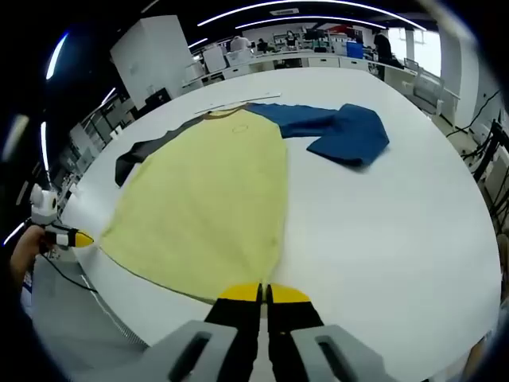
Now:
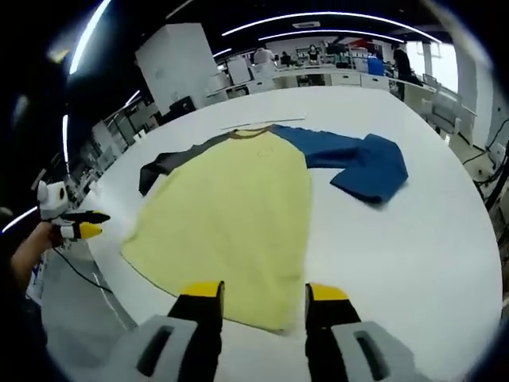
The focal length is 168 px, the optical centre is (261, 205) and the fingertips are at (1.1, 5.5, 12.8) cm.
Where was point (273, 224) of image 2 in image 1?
[250, 194]
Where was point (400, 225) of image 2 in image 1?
[384, 187]
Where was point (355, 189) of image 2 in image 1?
[334, 154]
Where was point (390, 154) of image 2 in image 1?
[368, 121]
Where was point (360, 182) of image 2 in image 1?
[339, 147]
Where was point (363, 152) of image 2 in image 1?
[341, 121]
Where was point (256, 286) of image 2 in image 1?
[236, 263]
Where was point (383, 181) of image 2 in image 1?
[363, 145]
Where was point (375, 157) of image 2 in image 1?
[353, 124]
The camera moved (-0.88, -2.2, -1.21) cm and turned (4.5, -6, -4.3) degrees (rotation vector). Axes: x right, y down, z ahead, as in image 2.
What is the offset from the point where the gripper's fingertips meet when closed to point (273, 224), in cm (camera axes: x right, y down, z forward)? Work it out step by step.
Same point in image 1: (250, 194)
Lens distortion: small
With the camera's turn undone = (250, 194) rotated by (-4.5, 6, 4.3) degrees = (268, 207)
Disparity in y = 207 − 224 = -17 px
Pixels from centre = 207 − 205 = 2 px
Depth = (focal length × move down − pixels from centre × move ahead) ÷ disparity = (168 × (-2.2) − 2 × (-1.21)) ÷ (-17) = (-369.6 − (-2.42)) ÷ (-17) = -367.18 ÷ (-17) = 21.6 cm
Right of the camera = (x − centre x) × depth ÷ focal length = (273 − 261) × 21.6 ÷ 168 = 1.5 cm
Down from the camera = (y − centre y) × depth ÷ focal length = (224 − 205) × 21.6 ÷ 168 = 2.4 cm
From the fingertips = (right, down, depth) − fingertips = (1.5, 2.4, 21.6) − (1.1, 5.5, 12.8) = (0.4, -3.1, 8.8) cm
Between the fingers? no
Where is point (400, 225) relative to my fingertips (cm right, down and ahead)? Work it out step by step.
Same point in image 1: (384, 187)
Lens distortion: too large to triangulate
Estimated depth ≈ 15.6 cm
Right of the camera ≈ 17.3 cm
Down from the camera ≈ 2.5 cm
From the fingertips = (right, down, depth) − fingertips = (17.3, 2.5, 15.6) − (1.1, 5.5, 12.8) = (16.2, -3.0, 2.8) cm
Between the fingers? no
